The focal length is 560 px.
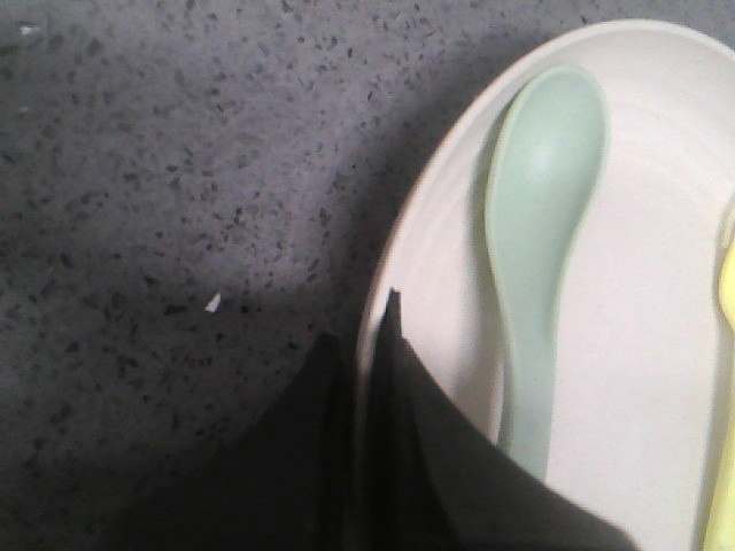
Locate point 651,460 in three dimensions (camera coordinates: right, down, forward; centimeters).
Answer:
(9.6, 7.1, 19.3)

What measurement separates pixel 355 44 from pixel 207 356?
91 millimetres

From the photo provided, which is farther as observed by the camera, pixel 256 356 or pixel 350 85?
pixel 350 85

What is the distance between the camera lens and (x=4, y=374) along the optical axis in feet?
0.352

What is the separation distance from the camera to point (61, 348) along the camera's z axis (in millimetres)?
112

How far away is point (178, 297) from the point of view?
12.5 cm

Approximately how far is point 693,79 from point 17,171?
19.5 cm

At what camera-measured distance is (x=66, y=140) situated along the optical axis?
116 mm

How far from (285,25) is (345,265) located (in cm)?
6.3

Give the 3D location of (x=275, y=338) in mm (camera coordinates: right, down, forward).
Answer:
(-22, 21, 135)

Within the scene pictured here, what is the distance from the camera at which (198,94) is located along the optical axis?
0.131 metres

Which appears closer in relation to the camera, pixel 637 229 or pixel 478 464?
pixel 478 464

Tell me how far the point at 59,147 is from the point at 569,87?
13.2cm

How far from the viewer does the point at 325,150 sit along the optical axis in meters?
0.147

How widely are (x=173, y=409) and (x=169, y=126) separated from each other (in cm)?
6.2

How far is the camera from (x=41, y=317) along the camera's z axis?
0.111 meters

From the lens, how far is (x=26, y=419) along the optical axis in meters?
0.108

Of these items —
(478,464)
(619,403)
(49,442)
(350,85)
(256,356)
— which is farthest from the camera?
(619,403)

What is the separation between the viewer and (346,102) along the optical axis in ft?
0.496

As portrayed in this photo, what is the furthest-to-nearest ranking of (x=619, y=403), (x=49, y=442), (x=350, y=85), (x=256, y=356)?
(x=619, y=403), (x=350, y=85), (x=256, y=356), (x=49, y=442)

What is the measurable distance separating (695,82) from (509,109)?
0.256 feet

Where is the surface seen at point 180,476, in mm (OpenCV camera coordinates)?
(-40, 48, 121)

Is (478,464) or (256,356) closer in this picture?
(478,464)
